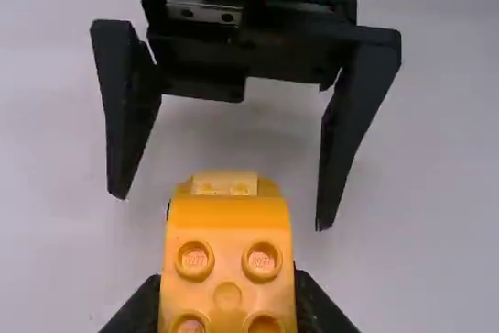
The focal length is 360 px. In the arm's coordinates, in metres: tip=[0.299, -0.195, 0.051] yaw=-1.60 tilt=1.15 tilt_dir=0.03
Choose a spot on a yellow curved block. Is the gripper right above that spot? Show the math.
Yellow curved block: at (228, 279)
Going straight down, the gripper lands at: (228, 292)
Gap right in the picture ≈ 0.001 m
Gap up in the picture ≈ -0.001 m
Picture right, in the arm's axes = (cos(yaw), sin(yaw)) = (cos(-1.60), sin(-1.60)) = (-0.029, -1.000)
Picture up, in the arm's axes = (-sin(yaw), cos(yaw)) = (1.000, -0.029)
Move = gap right × picture right + gap up × picture up = 0.001 × (-0.029, -1.000) + (-0.001) × (1.000, -0.029) = (-0.001, -0.001) m
Goal = tip + move = (0.299, -0.195) + (-0.001, -0.001) = (0.298, -0.196) m
Distance to move = √((-0.001)² + (-0.001)²) = 0.001 m
Lined up (within 0.02 m)? 0.001 < 0.02, so yes
